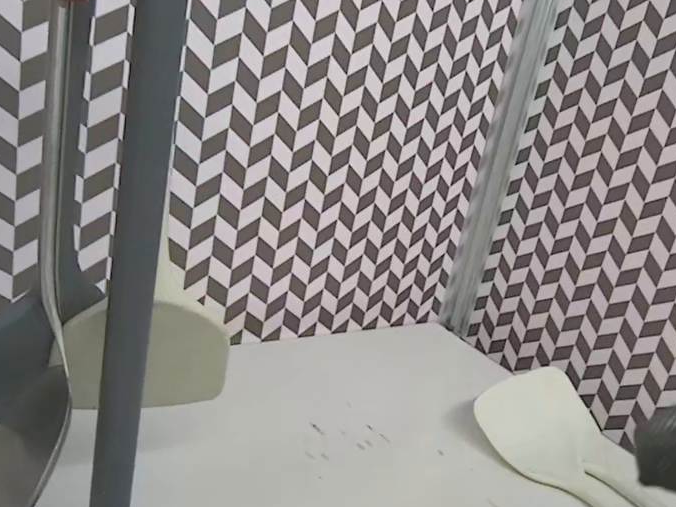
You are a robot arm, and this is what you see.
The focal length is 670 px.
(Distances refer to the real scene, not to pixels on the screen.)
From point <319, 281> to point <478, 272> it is 26.9 cm.
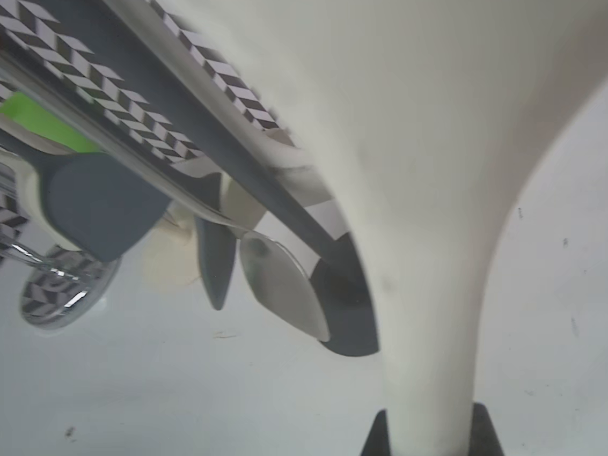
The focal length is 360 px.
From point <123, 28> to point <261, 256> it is 14.5 cm.
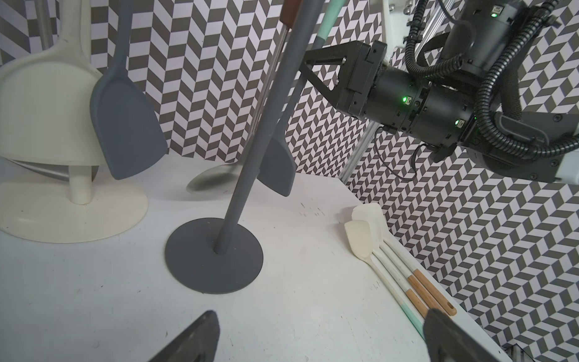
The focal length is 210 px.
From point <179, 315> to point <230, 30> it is 47.0 cm.
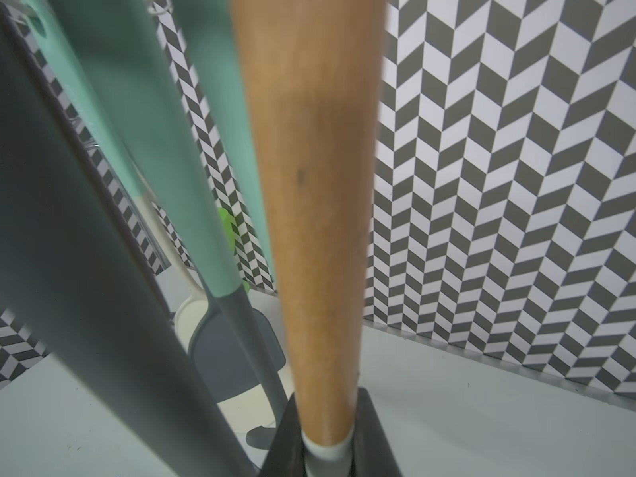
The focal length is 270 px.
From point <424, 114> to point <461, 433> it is 34.9 cm.
